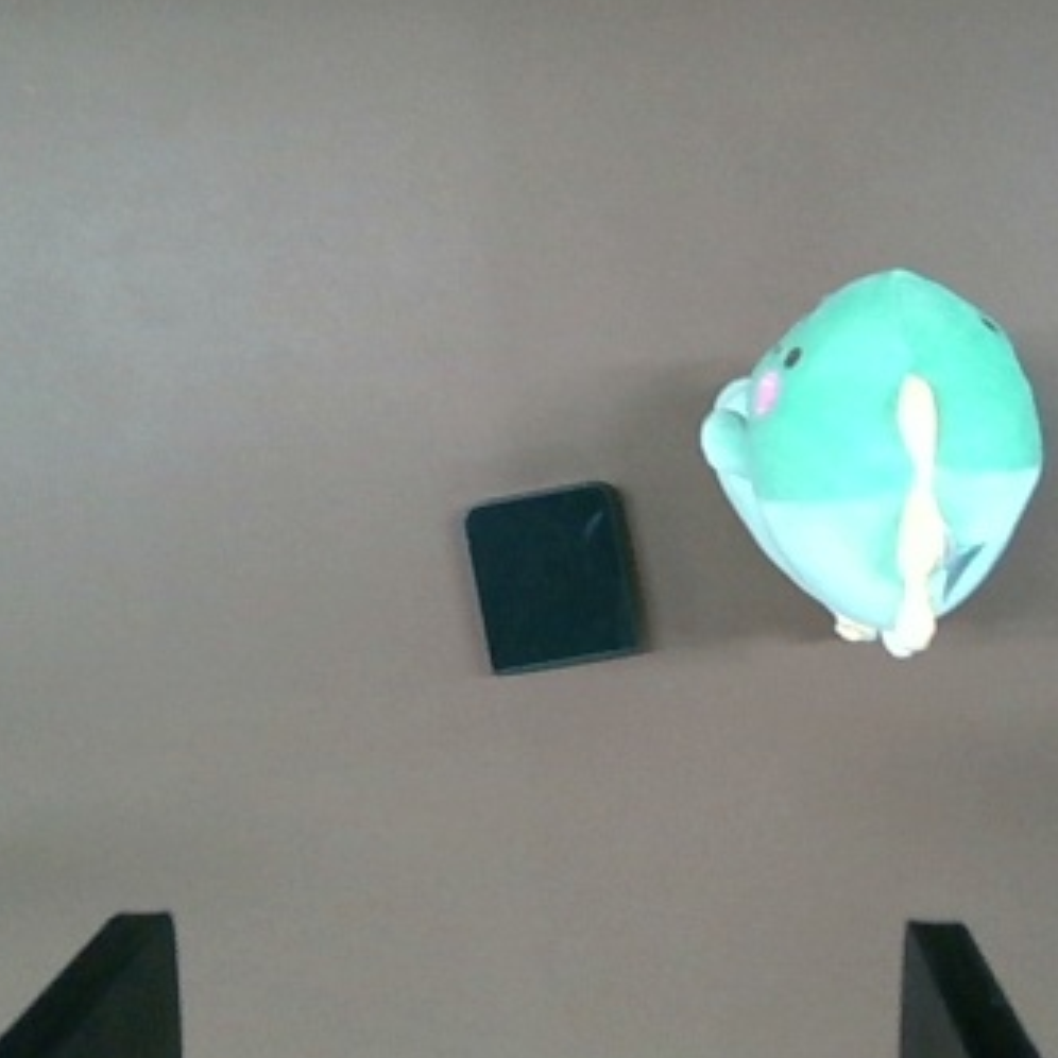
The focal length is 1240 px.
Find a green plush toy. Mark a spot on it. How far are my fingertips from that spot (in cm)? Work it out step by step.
Where the fingertips would meet: pixel (551, 951), depth ≈ 16.4 cm
Green plush toy: pixel (874, 450), depth ≈ 40.8 cm
Forward = object depth - fingertip depth = 40.8 - 16.4 = 24.4 cm
Right of the fingertips ≈ 9.1 cm
Down from the fingertips ≈ -7.7 cm
Total distance = √(forward² + right² + down²) = √(24.4² + 9.1² + (-7.7)²) = 27.2 cm
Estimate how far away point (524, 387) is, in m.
0.593
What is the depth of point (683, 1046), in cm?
61.7
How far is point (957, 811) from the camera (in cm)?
60.0
